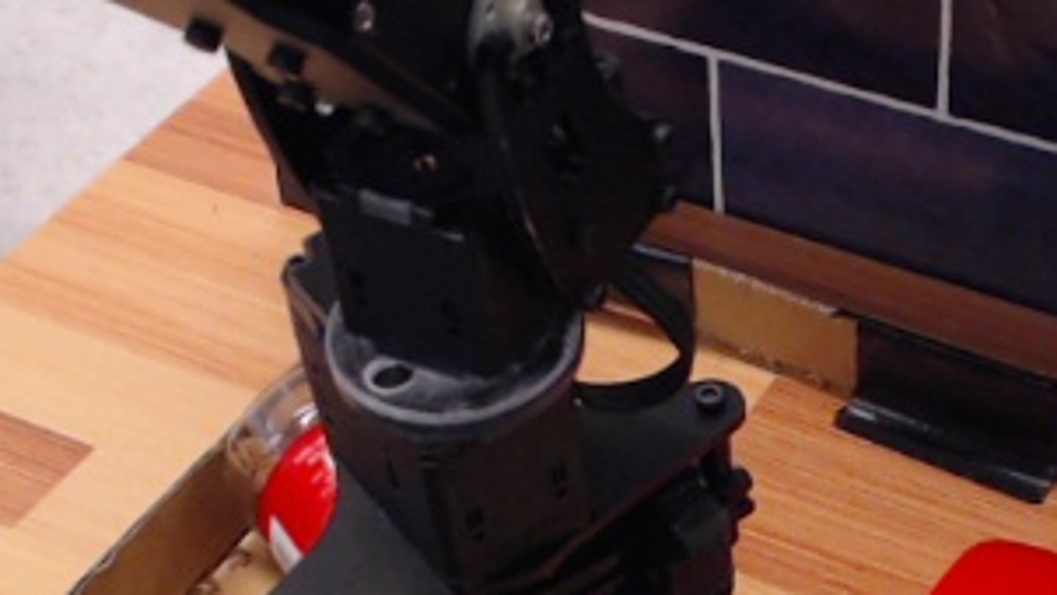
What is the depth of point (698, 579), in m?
0.389
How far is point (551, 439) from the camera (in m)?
0.345
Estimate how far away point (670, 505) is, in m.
0.386
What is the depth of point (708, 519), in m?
0.386
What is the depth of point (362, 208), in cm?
30.6
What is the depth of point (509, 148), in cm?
28.6
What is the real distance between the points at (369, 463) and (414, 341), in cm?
4.4
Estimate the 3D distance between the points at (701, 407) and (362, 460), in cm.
6.2
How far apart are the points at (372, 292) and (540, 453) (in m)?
0.042
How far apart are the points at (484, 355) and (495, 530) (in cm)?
4.1
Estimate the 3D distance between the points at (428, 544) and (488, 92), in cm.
9.8
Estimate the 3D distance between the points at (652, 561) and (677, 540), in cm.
0.7
